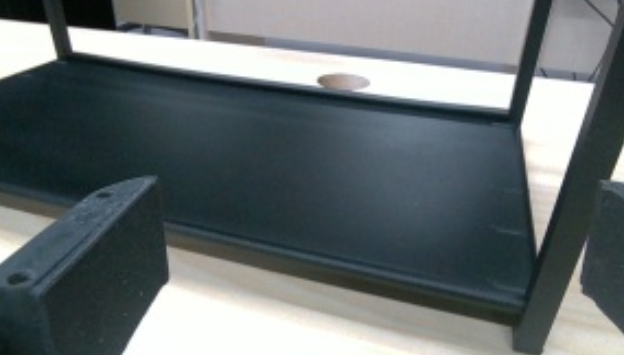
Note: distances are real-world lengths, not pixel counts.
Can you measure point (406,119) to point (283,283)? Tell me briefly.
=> 13.4 centimetres
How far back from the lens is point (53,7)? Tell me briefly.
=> About 35.2 centimetres from the camera.
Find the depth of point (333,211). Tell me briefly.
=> 17.7 centimetres or so.
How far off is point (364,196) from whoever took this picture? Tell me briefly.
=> Depth: 18.6 centimetres.
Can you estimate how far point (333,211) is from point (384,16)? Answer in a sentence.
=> They're about 146.3 centimetres apart.
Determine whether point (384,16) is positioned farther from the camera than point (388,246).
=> yes
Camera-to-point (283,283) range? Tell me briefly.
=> Close to 15.4 centimetres.
